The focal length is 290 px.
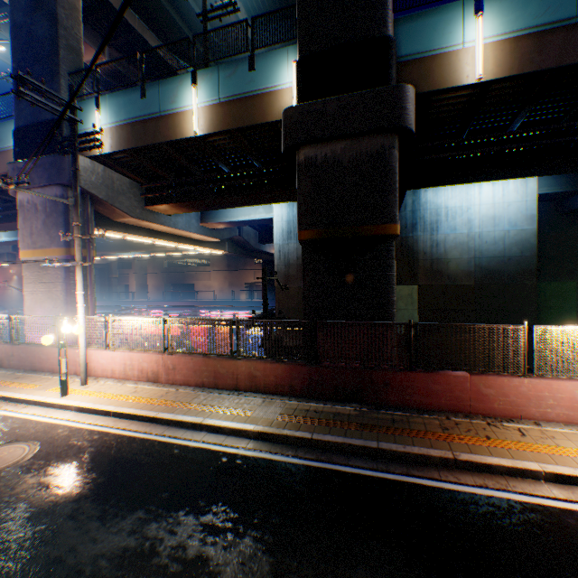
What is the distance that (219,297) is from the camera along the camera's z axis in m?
58.4

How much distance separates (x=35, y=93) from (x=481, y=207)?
23.3m

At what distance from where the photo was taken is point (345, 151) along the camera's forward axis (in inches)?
366

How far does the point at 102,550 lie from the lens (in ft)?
12.9

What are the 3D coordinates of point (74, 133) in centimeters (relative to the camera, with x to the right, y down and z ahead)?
(-712, -517, 959)

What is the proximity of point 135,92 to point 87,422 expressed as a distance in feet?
42.5

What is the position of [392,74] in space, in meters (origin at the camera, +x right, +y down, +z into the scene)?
(3.19, -6.61, 8.91)

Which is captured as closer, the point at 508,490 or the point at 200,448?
the point at 508,490

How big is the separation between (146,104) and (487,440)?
16246 mm

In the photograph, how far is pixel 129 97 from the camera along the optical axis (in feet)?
41.1

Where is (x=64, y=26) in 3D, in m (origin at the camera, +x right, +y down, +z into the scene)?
(-10.21, -11.94, 13.15)

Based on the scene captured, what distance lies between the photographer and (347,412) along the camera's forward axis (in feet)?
24.3

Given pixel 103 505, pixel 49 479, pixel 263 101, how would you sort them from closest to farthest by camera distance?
pixel 103 505, pixel 49 479, pixel 263 101

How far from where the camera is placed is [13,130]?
14688 mm

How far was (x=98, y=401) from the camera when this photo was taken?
845 cm

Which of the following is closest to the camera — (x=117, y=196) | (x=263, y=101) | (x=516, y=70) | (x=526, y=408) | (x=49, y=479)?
(x=49, y=479)

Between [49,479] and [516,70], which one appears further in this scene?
[516,70]

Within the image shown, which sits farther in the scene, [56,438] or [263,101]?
[263,101]

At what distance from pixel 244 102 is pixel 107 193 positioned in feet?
27.3

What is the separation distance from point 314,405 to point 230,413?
7.33 ft

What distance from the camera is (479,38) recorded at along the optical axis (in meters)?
8.66

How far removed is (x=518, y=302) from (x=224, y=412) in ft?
56.0

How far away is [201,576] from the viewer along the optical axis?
3559 mm
